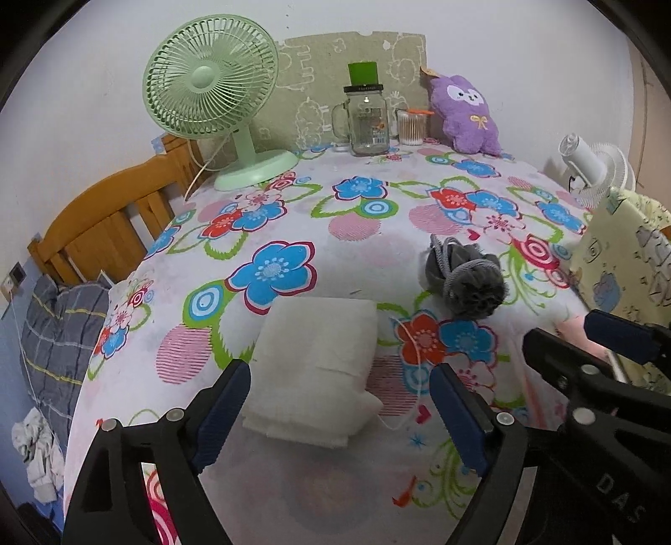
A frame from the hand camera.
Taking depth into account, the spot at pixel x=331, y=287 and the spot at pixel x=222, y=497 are 167 mm apart.
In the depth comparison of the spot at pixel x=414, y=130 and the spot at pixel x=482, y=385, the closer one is the spot at pixel x=482, y=385.
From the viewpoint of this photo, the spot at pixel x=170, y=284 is 237 mm away.
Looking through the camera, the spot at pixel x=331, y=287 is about 201 mm away.
